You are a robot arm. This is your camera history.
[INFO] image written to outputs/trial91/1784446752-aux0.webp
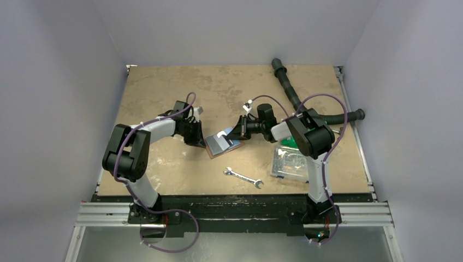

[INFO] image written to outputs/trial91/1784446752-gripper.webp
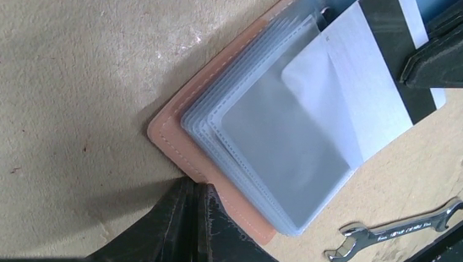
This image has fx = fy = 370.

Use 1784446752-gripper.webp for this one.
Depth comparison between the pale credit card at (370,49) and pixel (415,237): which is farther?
The farther one is pixel (415,237).
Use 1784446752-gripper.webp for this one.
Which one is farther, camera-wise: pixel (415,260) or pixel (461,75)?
Farther: pixel (415,260)
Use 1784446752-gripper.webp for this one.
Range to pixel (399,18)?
Pixel (399,18) sits about 139 mm away.
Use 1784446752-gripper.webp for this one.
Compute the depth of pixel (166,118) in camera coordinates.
That's 127 mm.
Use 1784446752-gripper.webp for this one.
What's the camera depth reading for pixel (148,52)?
I'd estimate 114 mm.
